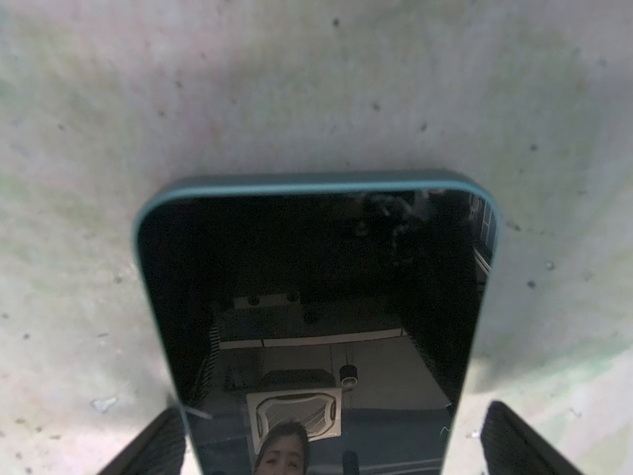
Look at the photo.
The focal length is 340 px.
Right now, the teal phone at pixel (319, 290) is 43 mm from the gripper tips.
